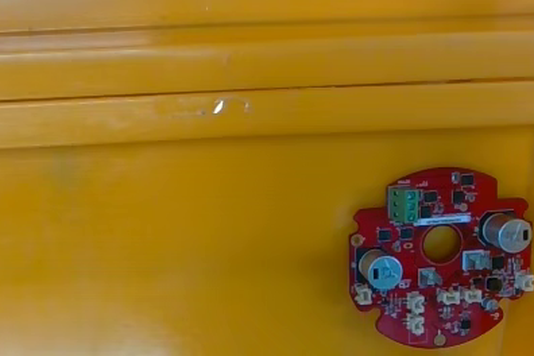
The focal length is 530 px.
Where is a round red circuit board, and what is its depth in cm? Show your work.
Location: (442, 256)
Endpoints: (441, 167), (441, 347)
Span in the image = 347 - 167 = 180 px
Real span ≈ 9.0 cm
Depth = focal length · real span / span in the image = 530 · 9.0 / 180 = 26.5 cm
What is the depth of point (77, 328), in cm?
27.0
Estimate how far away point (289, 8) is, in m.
0.22
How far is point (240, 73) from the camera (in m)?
0.17
